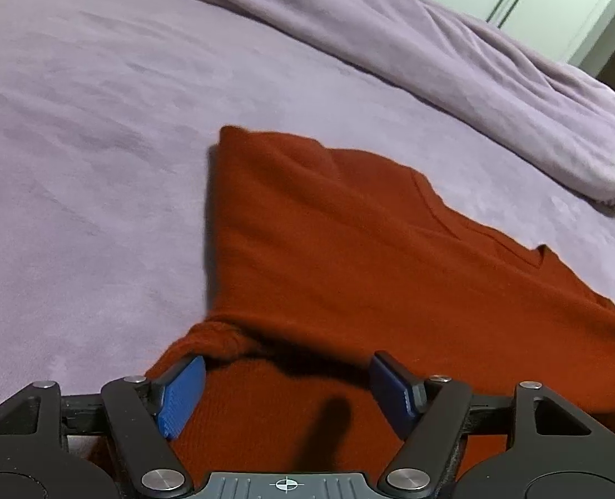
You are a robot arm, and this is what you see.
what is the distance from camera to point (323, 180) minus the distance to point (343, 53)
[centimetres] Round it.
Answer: -29
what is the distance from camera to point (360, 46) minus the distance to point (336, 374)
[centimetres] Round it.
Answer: 37
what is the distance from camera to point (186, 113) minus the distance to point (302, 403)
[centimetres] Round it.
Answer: 13
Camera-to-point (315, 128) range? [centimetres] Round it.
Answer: 37
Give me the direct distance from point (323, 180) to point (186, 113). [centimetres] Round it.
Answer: 12
